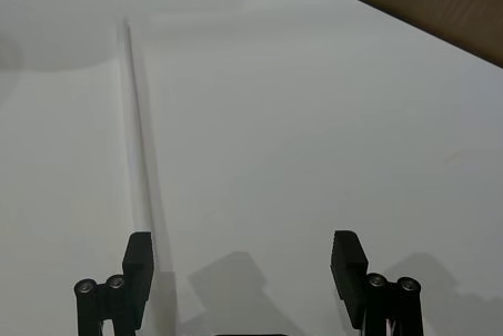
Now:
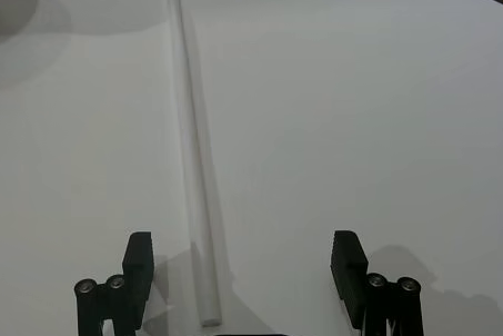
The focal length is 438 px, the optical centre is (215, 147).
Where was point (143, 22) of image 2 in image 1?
[94, 58]
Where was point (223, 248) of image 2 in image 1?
[174, 280]
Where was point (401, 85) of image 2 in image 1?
[342, 113]
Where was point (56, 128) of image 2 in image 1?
[6, 167]
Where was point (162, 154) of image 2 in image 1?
[114, 189]
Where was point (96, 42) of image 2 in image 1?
[47, 79]
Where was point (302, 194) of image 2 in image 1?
[250, 223]
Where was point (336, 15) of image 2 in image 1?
[281, 47]
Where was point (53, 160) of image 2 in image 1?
[4, 200]
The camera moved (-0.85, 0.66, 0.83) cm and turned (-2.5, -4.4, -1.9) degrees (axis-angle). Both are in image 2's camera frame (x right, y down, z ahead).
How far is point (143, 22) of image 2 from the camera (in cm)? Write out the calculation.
Match in image 1: (94, 58)
Lens distortion: small
Corrected for the turn = (94, 58) rotated by (2.5, 4.4, 1.9) degrees = (132, 36)
Shift in y = 36 - 22 = 14 px
Pixels from centre = 36 - 147 = -111 px
Depth = (focal length * move down - pixels from centre * move ahead) / shift = (438 * 0.66 - (-111) * 0.83) / 14 = (289.08 - (-92.13)) / 14 = 381.21 / 14 = 27.2 cm
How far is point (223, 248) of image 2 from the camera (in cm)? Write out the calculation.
Match in image 1: (174, 280)
Lens distortion: small
Corrected for the turn = (174, 280) rotated by (2.5, 4.4, 1.9) degrees = (204, 258)
Shift in x = 204 - 223 = -19 px
Pixels from centre = 204 - 215 = -11 px
Depth = (focal length * move right - pixels from centre * move ahead) / shift = (438 * (-0.85) - (-11) * 0.83) / (-19) = (-372.3 - (-9.13)) / (-19) = -363.17 / (-19) = 19.1 cm
